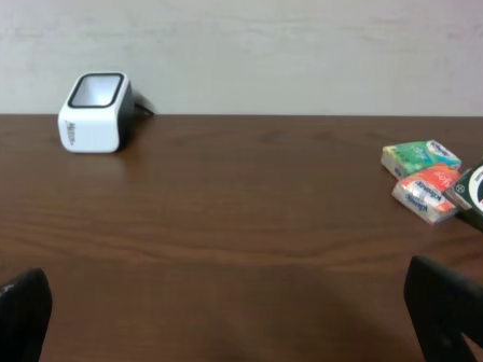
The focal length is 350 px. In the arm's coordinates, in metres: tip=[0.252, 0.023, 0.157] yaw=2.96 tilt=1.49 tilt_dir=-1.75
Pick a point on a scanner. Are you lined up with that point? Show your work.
Scanner: at (98, 112)
Going straight down, the gripper lands: below the picture
Error right in the picture ≈ -0.170 m
Error up in the picture ≈ 0.387 m
Picture right, in the arm's axes = (cos(yaw), sin(yaw)) = (cos(2.96), sin(2.96)) = (-0.984, 0.181)
Picture up, in the arm's axes = (-sin(yaw), cos(yaw)) = (-0.181, -0.984)
Move = error right × picture right + error up × picture up = -0.170 × (-0.984, 0.181) + 0.387 × (-0.181, -0.984) = (0.097, -0.412) m
New position = tip + move = (0.252, 0.023) + (0.097, -0.412) = (0.349, -0.389) m
Length of the move = √(0.097² + (-0.412)²) = 0.423 m
Lined up (within 0.02 m)? 0.423 ≥ 0.02, so no
